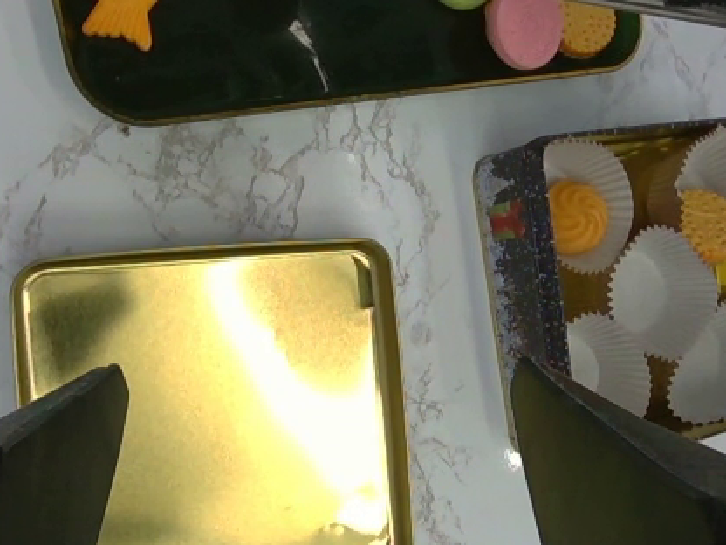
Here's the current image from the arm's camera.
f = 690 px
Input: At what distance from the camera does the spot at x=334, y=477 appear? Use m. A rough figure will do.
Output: 0.33 m
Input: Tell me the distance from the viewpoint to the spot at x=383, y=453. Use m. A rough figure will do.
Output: 0.35 m
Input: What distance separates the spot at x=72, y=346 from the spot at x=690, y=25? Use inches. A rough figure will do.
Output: 16 in
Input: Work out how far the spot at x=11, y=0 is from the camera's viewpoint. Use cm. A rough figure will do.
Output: 28 cm
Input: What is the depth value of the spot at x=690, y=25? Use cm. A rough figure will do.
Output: 45 cm
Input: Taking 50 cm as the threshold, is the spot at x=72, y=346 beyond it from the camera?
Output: no
